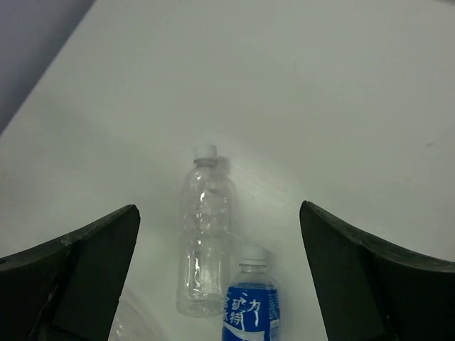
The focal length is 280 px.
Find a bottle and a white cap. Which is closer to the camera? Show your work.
Bottle: pixel (202, 283), depth ≈ 37.3 cm
White cap: pixel (253, 255), depth ≈ 32.6 cm
Compare the depths: 32.6 < 37.3
Closer: white cap
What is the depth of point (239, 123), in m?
0.416
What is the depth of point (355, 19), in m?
0.410
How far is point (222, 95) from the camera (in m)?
0.435
